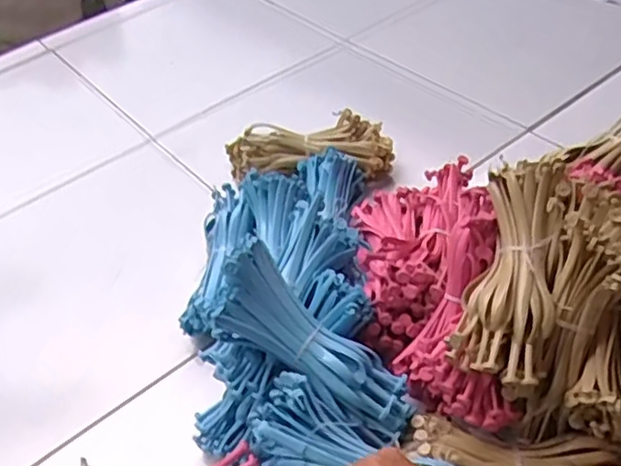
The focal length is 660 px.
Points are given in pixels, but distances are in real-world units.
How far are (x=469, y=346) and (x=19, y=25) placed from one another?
1246mm

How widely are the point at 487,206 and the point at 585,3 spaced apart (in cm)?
77.2

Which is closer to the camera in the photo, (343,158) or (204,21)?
(343,158)

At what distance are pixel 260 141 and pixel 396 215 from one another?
8.91 inches

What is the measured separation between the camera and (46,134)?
1.415 m

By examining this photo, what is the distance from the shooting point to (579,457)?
554mm

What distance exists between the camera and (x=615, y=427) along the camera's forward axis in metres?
0.535

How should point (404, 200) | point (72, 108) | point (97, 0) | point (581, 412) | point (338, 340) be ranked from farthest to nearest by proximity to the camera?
point (97, 0) → point (72, 108) → point (404, 200) → point (338, 340) → point (581, 412)

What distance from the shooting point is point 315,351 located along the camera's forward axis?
1.942ft

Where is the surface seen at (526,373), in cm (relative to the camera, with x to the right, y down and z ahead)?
(16.9, 11.0, 52.0)

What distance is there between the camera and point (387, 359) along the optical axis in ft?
2.145

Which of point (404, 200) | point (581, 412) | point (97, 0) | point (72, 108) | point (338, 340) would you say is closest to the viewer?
point (581, 412)

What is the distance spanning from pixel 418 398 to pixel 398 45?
105.8 centimetres

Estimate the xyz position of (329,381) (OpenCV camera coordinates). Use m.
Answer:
(0.017, 0.130, 0.583)

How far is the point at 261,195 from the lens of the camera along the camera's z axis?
2.558 ft

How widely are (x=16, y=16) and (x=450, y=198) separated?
1115 mm

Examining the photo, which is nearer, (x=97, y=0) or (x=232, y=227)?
(x=232, y=227)

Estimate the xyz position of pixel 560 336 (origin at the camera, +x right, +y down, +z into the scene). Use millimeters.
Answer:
(205, 85, 547)

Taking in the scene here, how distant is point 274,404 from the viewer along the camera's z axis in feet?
1.939

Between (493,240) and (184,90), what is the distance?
3.636 ft

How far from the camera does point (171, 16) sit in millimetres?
1396

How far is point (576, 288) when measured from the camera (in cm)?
53.6
